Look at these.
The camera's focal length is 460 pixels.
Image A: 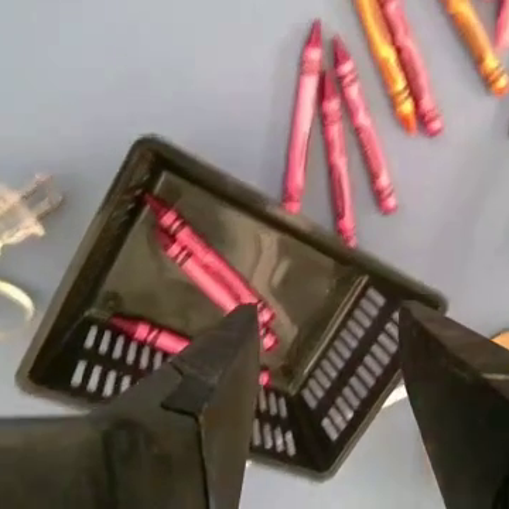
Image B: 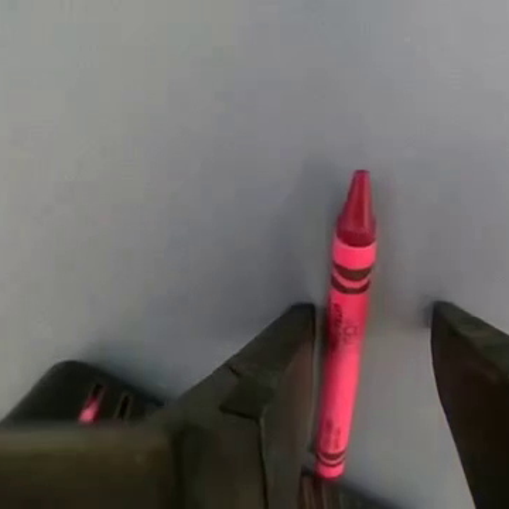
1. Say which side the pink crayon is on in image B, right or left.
right
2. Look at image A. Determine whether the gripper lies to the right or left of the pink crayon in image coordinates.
left
